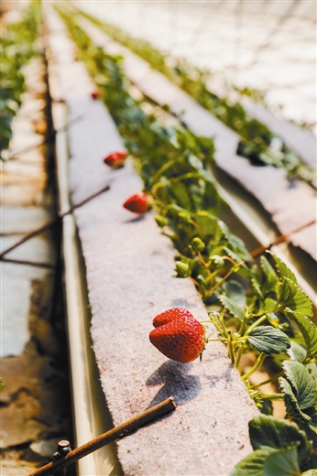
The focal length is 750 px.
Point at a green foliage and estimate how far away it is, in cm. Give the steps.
Location: (268, 340)
Endpoints: (248, 335), (289, 345)
Apparent span = sqrt((289 - 248)^2 + (345 - 335)^2) = 42 px
Actual span ≈ 3.5 cm
Depth = focal length * actual span / apparent span = 750 * 3.5 / 42 = 62.5 cm
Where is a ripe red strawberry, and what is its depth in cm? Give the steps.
Location: (179, 336)
Endpoints: (154, 319), (202, 351)
Apparent span = sqrt((202 - 154)^2 + (351 - 319)^2) = 58 px
Actual span ≈ 4.8 cm
Depth = focal length * actual span / apparent span = 750 * 4.8 / 58 = 62.1 cm
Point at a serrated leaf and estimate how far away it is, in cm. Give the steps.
Location: (274, 433)
Endpoints: (249, 429), (305, 438)
Apparent span = sqrt((305 - 249)^2 + (438 - 429)^2) = 57 px
Actual span ≈ 4.1 cm
Depth = focal length * actual span / apparent span = 750 * 4.1 / 57 = 53.9 cm
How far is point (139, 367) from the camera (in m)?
0.684
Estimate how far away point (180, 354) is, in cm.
64.4
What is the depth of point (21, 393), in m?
0.802
